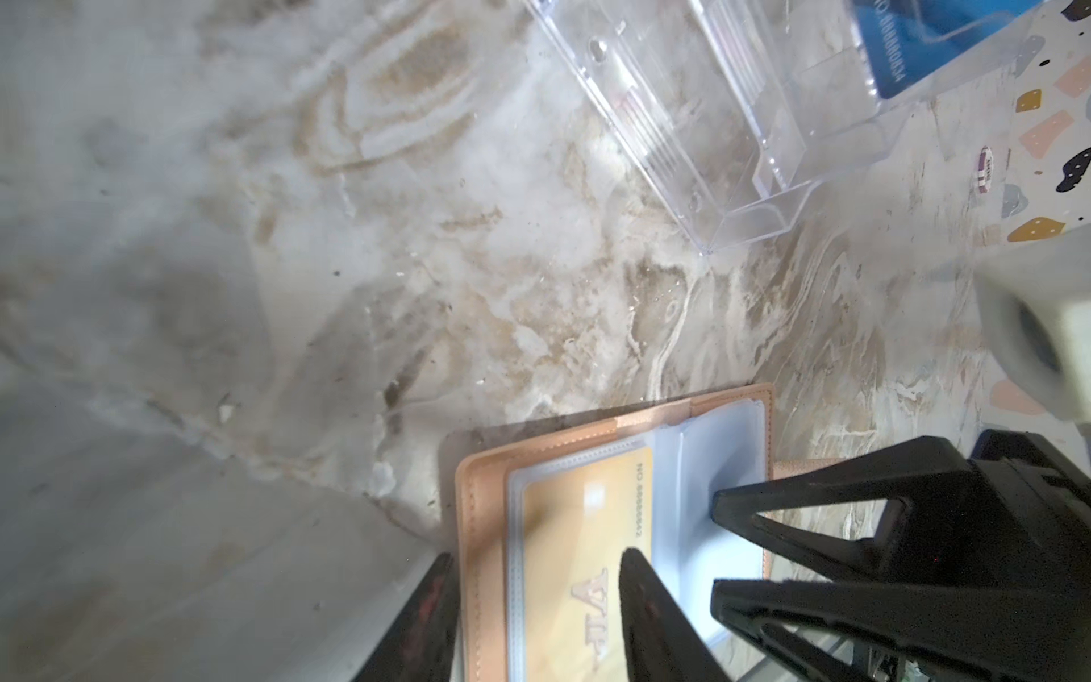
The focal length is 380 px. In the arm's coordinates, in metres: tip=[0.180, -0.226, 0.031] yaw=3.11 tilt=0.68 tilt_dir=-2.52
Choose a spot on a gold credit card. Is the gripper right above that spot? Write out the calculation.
Gold credit card: pixel (567, 532)
Going straight down, the gripper lands at: (501, 546)
Error right in the picture ≈ 0.023 m
Error up in the picture ≈ -0.002 m
Picture right, in the arm's axes = (cos(yaw), sin(yaw)) = (cos(3.11), sin(3.11)) = (-1.000, 0.032)
Picture up, in the arm's axes = (-sin(yaw), cos(yaw)) = (-0.032, -1.000)
Move = error right × picture right + error up × picture up = 0.023 × (-1.000, 0.032) + (-0.002) × (-0.032, -1.000) = (-0.023, 0.003) m
New position = tip + move = (0.180, -0.226) + (-0.023, 0.003) = (0.157, -0.223) m
Length of the move = √((-0.023)² + 0.003²) = 0.023 m
Lined up (within 0.02 m)? 0.023 ≥ 0.02, so no
